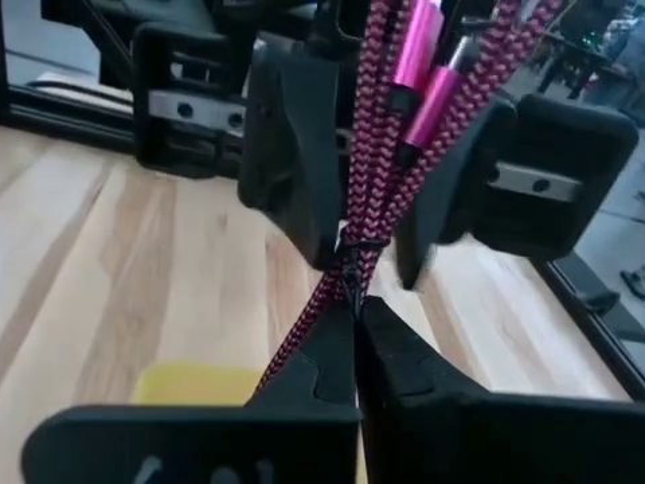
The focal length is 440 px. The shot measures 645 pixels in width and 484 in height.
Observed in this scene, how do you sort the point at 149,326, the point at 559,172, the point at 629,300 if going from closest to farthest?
the point at 559,172 < the point at 149,326 < the point at 629,300

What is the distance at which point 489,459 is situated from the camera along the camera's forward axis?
0.040 m

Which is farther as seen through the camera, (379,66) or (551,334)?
(551,334)

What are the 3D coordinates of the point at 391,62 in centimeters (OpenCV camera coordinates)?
(1.6, -4.3, 10.7)

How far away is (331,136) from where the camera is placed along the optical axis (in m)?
0.136

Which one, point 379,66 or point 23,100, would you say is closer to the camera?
point 379,66

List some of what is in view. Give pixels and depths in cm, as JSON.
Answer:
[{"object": "narrow waist", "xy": [351, 285], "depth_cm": 11.1}]

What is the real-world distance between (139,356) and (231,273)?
133 mm

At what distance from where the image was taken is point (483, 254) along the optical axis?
65.4cm

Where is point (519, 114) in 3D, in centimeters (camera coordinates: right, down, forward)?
(7.6, -4.9, 17.7)

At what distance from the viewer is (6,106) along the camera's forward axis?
517 millimetres

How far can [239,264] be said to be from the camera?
1.493 ft

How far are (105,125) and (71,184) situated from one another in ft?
0.451

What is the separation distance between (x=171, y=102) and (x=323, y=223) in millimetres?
100

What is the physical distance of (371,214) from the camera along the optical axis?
0.110 metres

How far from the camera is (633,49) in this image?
171.32 inches

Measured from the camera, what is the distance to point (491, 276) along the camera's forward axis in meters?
0.609

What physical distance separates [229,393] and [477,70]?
0.775 feet
